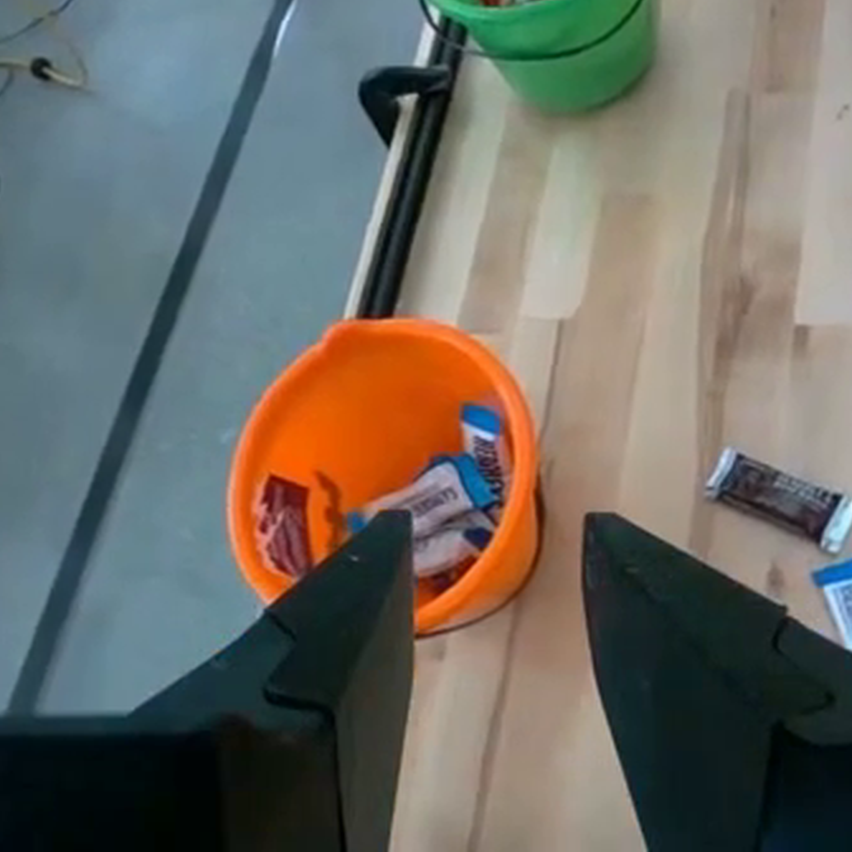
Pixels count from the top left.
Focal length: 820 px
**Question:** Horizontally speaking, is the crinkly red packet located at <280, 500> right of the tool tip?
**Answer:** No

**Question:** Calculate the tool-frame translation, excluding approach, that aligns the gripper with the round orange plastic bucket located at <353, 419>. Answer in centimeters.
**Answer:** Left by 5.5 cm / down by 12.2 cm

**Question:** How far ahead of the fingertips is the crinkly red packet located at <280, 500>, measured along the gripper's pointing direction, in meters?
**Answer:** Approximately 0.323 m

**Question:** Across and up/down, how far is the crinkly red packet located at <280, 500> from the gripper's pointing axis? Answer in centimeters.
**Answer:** Left by 9.4 cm / down by 15.5 cm

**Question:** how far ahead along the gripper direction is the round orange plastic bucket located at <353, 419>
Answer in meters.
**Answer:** Approximately 0.366 m

